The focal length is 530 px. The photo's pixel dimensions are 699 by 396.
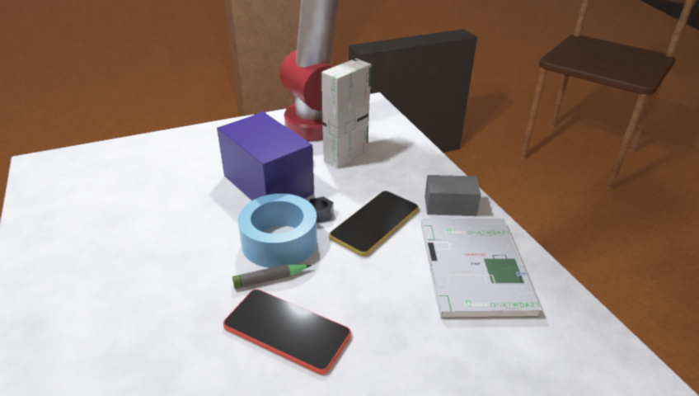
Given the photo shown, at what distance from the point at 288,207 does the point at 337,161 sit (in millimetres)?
179

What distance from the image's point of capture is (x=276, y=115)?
1109 mm

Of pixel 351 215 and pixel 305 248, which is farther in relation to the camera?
pixel 351 215

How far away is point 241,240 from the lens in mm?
749

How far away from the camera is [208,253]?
0.767m

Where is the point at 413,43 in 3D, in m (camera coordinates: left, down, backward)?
(-0.249, -0.602, -2.064)

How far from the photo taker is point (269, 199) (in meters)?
0.794

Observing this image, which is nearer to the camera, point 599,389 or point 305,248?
point 599,389

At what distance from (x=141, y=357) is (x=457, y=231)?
1.514 feet

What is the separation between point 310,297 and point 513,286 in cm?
27.0

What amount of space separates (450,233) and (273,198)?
270 millimetres

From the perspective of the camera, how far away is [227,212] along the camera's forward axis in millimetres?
845

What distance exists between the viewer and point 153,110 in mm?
2723

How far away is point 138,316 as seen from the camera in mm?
672

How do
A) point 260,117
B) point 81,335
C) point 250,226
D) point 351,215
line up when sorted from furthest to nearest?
point 260,117 > point 351,215 > point 250,226 > point 81,335

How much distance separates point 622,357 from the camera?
630 millimetres

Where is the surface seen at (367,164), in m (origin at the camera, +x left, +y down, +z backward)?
(-0.032, -0.061, -0.962)

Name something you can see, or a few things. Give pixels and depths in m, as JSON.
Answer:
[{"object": "block", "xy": [452, 195], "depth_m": 0.822}, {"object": "nut", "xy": [322, 209], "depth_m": 0.821}, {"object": "phone", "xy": [373, 223], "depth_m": 0.814}]
